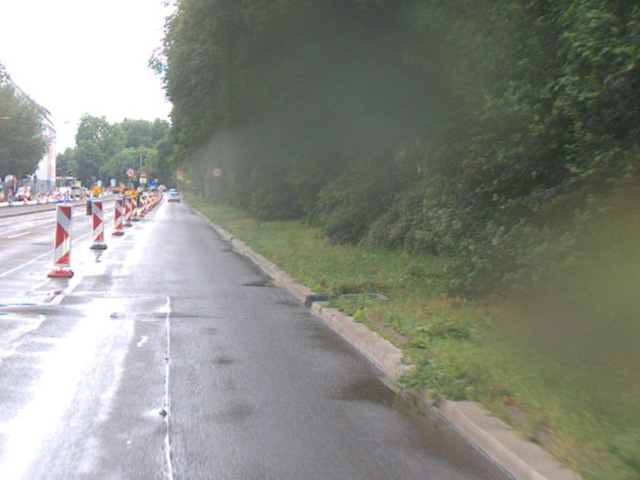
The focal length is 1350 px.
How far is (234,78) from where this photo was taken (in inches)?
2471

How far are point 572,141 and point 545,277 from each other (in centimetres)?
147

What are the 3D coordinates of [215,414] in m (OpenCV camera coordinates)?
(-0.75, 1.20, 9.81)

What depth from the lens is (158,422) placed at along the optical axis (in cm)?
920

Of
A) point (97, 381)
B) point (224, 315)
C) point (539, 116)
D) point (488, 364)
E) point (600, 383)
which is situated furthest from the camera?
point (224, 315)

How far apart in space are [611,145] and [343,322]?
3.59 meters

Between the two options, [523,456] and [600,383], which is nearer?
[523,456]

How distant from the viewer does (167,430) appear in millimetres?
8887

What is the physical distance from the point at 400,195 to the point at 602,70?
1354 centimetres

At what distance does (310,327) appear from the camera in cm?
1589

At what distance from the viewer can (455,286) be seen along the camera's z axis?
634 inches

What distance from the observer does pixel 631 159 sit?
14.0 metres

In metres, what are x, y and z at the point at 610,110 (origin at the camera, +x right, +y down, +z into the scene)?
(2.98, -1.27, 14.20)

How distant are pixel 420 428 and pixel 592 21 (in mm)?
5510

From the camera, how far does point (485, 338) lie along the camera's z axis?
12.8 meters

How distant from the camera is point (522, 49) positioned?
15441 mm

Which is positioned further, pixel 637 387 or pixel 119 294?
pixel 119 294

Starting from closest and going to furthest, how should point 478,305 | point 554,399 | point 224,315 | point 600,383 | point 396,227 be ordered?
point 554,399, point 600,383, point 478,305, point 224,315, point 396,227

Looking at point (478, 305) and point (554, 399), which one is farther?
point (478, 305)

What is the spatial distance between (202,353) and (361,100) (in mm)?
18372

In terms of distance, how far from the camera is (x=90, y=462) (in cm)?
794

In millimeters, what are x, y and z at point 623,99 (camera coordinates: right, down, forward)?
(3040, -1348, 13883)

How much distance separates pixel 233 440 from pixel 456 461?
56.6 inches
